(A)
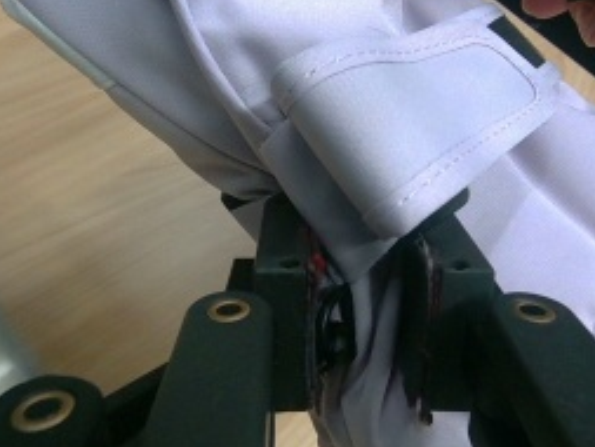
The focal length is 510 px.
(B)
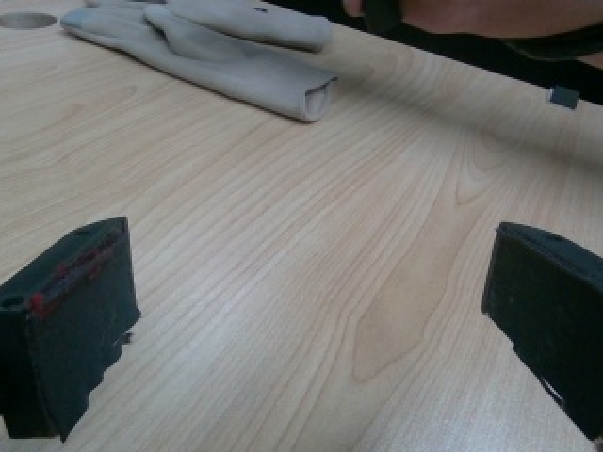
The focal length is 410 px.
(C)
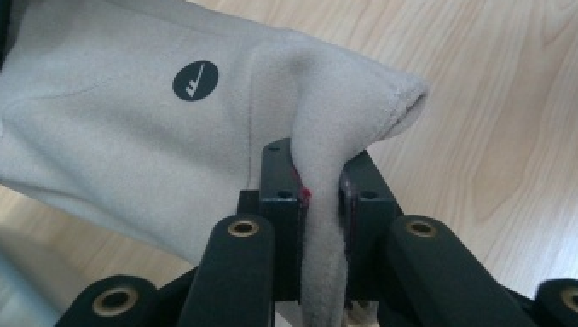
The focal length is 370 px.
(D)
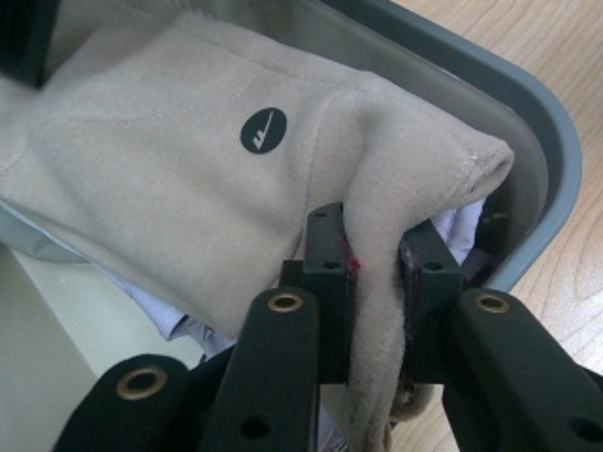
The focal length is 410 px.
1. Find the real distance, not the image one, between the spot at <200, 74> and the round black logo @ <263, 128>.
4 cm
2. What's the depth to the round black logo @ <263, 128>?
14 cm
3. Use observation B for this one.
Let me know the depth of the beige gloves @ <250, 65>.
31 cm
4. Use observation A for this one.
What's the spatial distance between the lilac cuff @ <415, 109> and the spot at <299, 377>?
5 cm
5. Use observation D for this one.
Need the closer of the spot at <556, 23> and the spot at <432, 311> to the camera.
The spot at <432, 311>
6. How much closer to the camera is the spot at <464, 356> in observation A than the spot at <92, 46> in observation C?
7 cm
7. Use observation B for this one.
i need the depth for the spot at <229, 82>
29 cm
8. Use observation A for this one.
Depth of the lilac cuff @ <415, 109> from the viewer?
9 cm
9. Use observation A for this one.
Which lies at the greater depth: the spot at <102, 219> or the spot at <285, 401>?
The spot at <102, 219>
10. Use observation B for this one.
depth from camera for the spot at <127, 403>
12 cm
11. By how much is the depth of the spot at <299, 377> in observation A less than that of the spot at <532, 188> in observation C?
12 cm
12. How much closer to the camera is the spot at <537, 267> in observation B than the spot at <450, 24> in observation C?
18 cm
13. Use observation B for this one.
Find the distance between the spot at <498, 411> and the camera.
14 cm
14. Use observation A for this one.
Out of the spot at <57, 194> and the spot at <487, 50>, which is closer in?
The spot at <487, 50>
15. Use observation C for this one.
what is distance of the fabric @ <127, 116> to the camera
14 cm
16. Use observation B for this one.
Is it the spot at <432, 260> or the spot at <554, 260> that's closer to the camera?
The spot at <554, 260>
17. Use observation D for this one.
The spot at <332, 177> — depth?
12 cm
